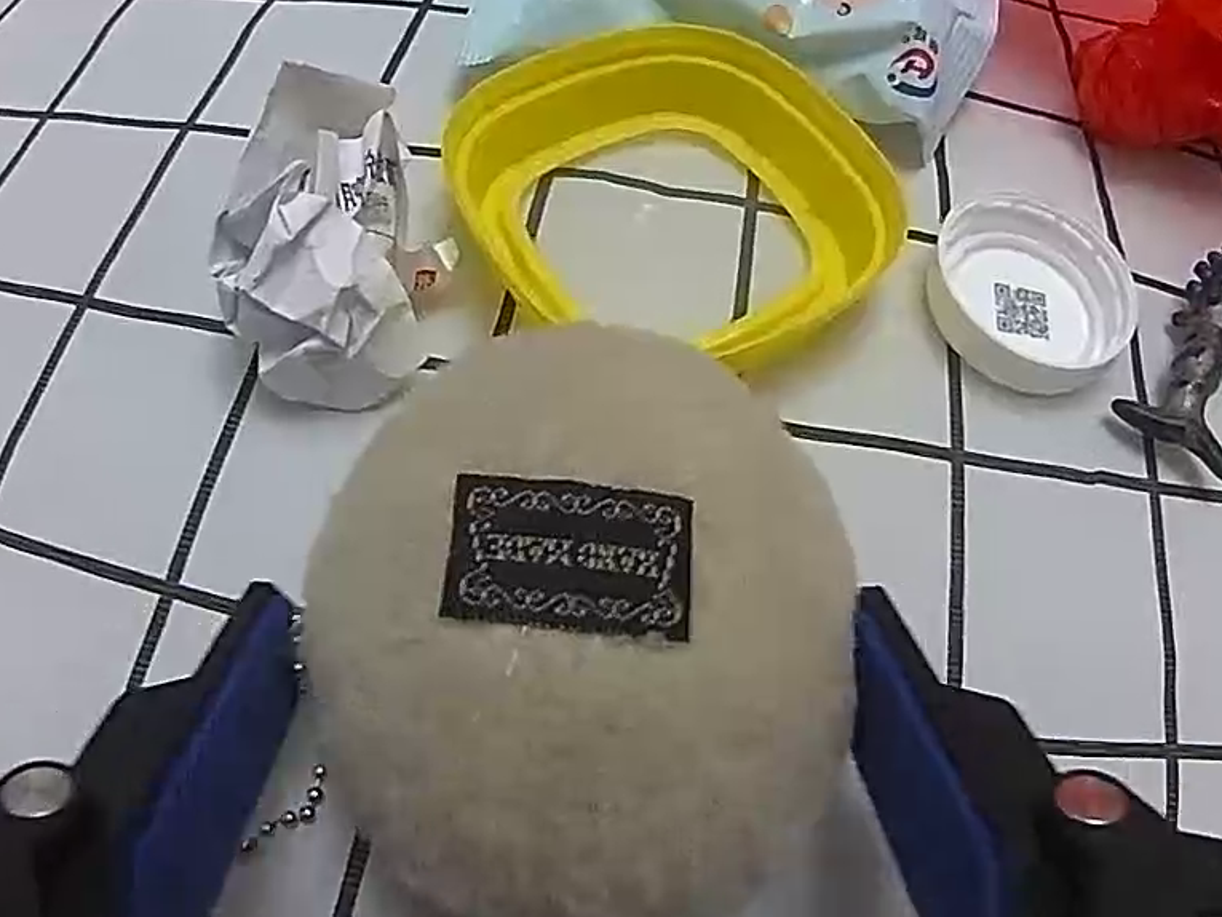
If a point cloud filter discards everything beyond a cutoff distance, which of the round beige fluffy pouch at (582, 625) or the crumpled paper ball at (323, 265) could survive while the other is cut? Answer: the round beige fluffy pouch
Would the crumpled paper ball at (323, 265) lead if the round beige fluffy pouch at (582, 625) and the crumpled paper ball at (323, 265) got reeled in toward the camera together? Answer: no
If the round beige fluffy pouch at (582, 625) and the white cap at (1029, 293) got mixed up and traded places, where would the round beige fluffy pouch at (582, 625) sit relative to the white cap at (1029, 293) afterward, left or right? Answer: right
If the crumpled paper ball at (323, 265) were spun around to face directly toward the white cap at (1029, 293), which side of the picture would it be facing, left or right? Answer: right
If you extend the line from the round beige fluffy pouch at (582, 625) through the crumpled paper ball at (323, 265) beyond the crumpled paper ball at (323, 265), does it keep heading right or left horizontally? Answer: left
